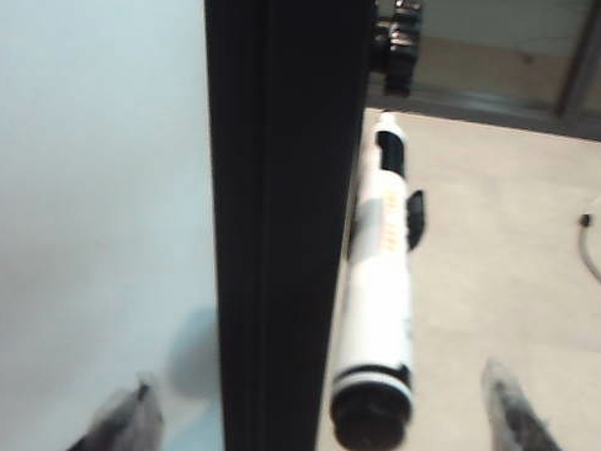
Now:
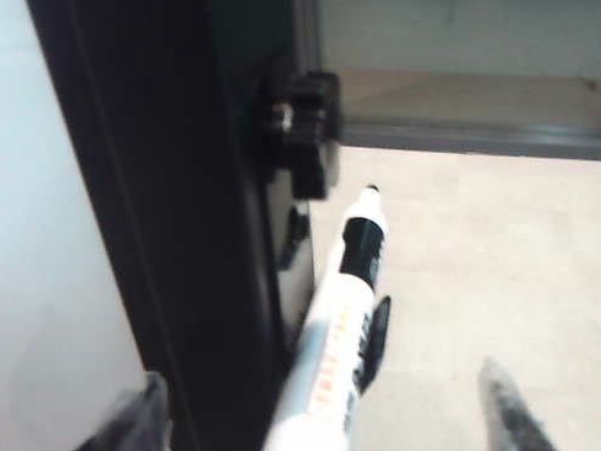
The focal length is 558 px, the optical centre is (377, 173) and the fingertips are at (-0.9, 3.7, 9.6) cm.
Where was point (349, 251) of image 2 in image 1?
[386, 154]
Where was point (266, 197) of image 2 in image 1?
[366, 88]
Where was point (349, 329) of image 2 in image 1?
[397, 208]
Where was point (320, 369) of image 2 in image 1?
[383, 230]
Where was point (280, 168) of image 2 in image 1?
[372, 71]
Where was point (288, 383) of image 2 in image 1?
[357, 239]
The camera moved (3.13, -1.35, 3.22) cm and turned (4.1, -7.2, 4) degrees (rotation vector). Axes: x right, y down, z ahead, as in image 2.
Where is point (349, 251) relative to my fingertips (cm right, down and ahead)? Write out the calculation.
Match in image 1: (386, 154)
Lens distortion: small
Without the rotation = (386, 154) rotated by (-4.1, 7.2, -4) degrees = (457, 191)
Shift in x = 457 - 349 = 108 px
Pixels from centre = 457 - 377 = 80 px
Depth = (focal length * move right - pixels from centre * move ahead) / shift = (558 * 3.13 - 80 * 3.22) / 108 = (1746.54 - 257.6) / 108 = 1488.94 / 108 = 13.8 cm
Right of the camera = (x - centre x) * depth / focal length = (349 - 377) * 13.8 / 558 = -0.7 cm
Down from the camera = (y - centre y) * depth / focal length = (251 - 173) * 13.8 / 558 = 1.9 cm
From the fingertips = (right, down, depth) - fingertips = (-0.7, 1.9, 13.8) - (-0.9, 3.7, 9.6) = (0.2, -1.8, 4.2) cm
If I closed now, would that point be between the fingertips? no
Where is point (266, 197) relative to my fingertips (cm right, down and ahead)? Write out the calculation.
Match in image 1: (366, 88)
Lens distortion: small
Without the rotation = (366, 88) rotated by (-4.1, 7.2, -4) degrees = (432, 127)
Shift in x = 432 - 266 = 166 px
Pixels from centre = 432 - 377 = 55 px
Depth = (focal length * move right - pixels from centre * move ahead) / shift = (558 * 3.13 - 55 * 3.22) / 166 = (1746.54 - 177.1) / 166 = 1569.44 / 166 = 9.5 cm
Right of the camera = (x - centre x) * depth / focal length = (266 - 377) * 9.5 / 558 = -1.9 cm
Down from the camera = (y - centre y) * depth / focal length = (197 - 173) * 9.5 / 558 = 0.4 cm
From the fingertips = (right, down, depth) - fingertips = (-1.9, 0.4, 9.5) - (-0.9, 3.7, 9.6) = (-1.0, -3.3, -0.1) cm
If I closed now, would that point be between the fingertips? no
